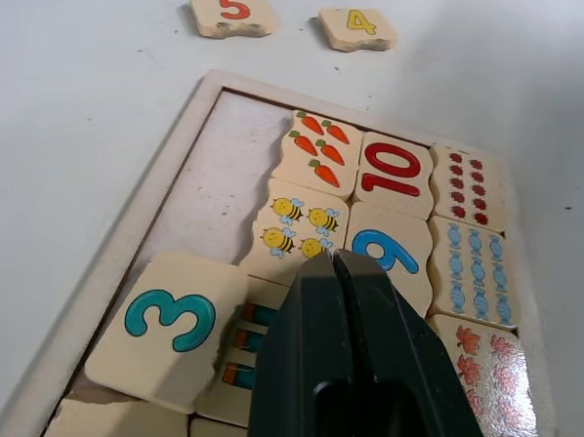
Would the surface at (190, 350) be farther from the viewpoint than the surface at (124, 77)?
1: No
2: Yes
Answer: 1
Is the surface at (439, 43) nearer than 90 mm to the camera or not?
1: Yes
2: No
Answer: 2
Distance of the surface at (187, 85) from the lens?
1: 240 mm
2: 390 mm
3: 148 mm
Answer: 3
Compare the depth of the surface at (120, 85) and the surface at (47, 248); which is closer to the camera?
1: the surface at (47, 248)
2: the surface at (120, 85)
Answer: 1
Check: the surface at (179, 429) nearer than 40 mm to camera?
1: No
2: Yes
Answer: 1
